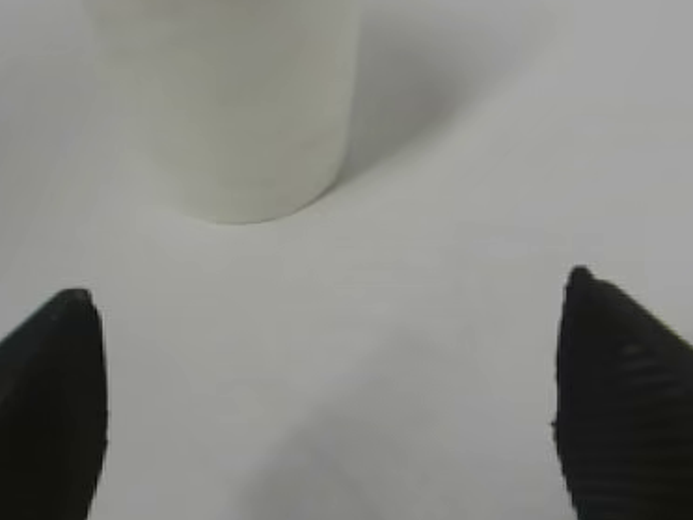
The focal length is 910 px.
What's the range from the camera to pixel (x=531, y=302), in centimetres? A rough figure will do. approximately 22cm
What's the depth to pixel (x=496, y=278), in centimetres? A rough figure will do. approximately 22cm
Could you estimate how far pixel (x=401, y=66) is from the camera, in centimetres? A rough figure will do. approximately 27cm
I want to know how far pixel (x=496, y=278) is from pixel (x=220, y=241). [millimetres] approximately 70mm
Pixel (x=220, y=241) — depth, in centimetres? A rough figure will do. approximately 23cm
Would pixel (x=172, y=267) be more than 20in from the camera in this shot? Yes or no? no
